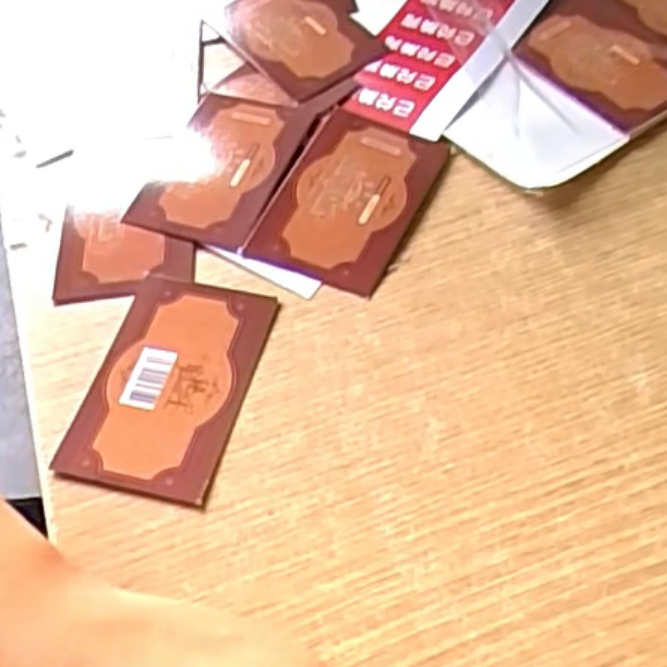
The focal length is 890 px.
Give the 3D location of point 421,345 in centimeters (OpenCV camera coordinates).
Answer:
(3.1, 0.4, 31.7)

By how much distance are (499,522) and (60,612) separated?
5.29 inches

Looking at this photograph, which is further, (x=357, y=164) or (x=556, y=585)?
(x=357, y=164)

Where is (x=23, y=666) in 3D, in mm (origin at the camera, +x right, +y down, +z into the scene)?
(-64, 69, 190)

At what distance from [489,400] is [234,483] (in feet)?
0.290

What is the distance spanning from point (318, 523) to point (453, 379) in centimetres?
6.8

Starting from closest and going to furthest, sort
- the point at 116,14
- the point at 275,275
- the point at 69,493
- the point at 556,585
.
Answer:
the point at 556,585 → the point at 69,493 → the point at 275,275 → the point at 116,14

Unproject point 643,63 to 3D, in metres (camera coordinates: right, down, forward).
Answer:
(0.137, -0.119, 0.386)

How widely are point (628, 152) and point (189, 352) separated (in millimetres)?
194

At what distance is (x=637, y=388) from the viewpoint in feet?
0.978

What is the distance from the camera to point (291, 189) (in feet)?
1.175

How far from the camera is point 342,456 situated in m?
0.294

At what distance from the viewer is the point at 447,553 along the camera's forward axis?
0.895 feet

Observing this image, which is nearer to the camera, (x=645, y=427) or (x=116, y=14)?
(x=645, y=427)

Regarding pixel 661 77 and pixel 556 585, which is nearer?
pixel 556 585

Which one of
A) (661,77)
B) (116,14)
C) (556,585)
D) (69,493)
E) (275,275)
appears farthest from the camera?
(116,14)

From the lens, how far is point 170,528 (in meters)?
0.287

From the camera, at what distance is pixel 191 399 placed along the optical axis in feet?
1.026

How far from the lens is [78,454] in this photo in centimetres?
30.1

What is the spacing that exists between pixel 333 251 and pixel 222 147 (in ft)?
0.254

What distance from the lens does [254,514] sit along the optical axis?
286 mm

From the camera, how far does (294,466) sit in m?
0.294

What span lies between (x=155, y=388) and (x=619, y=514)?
6.28 inches
